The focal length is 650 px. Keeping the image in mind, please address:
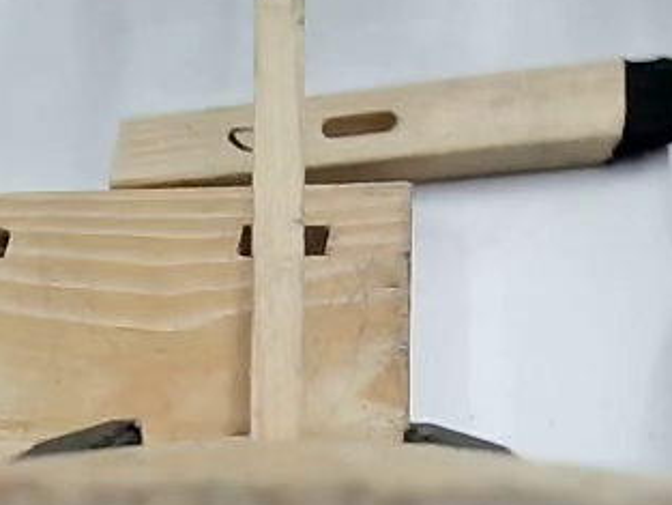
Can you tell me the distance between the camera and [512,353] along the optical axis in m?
0.256

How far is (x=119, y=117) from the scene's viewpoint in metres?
0.304

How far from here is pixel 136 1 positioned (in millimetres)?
331

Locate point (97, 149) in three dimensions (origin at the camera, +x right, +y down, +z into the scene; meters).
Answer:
(-0.108, -0.046, 0.297)

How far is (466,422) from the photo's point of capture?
242 millimetres

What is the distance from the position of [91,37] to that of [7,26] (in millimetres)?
43

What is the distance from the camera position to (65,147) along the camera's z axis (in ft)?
0.975

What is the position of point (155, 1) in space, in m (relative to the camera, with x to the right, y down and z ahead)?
(-0.087, -0.117, 0.330)

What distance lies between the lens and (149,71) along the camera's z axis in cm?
31.4

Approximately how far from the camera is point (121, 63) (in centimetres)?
31.6

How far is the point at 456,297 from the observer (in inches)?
10.40

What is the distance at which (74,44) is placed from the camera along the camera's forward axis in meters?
0.321

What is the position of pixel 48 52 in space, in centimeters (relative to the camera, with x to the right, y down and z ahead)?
(-13.7, -9.4, 31.9)
